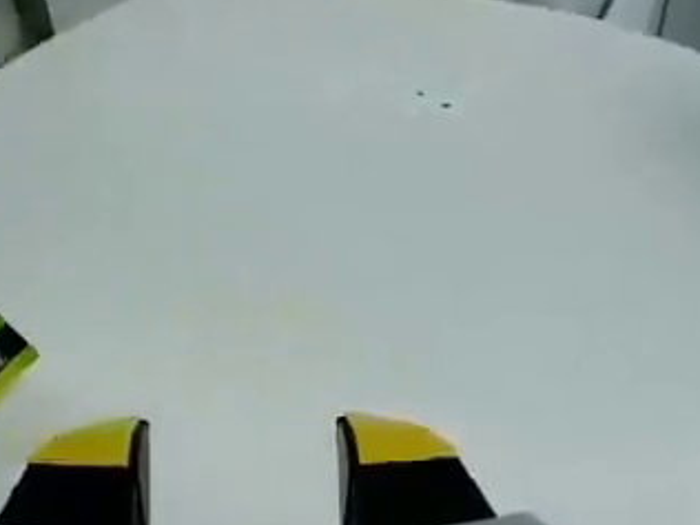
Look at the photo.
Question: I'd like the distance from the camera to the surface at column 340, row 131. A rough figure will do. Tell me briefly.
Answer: It's roughly 40cm from the lens.

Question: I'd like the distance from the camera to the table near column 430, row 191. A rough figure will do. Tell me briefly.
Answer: It's roughly 34cm from the lens.

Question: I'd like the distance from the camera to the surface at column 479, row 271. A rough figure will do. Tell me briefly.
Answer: It's roughly 28cm from the lens.

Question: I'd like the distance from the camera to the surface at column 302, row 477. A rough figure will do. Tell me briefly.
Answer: It's roughly 19cm from the lens.

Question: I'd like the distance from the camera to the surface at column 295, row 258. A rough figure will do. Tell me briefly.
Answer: It's roughly 28cm from the lens.

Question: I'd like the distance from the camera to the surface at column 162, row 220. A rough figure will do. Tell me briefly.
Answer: It's roughly 30cm from the lens.

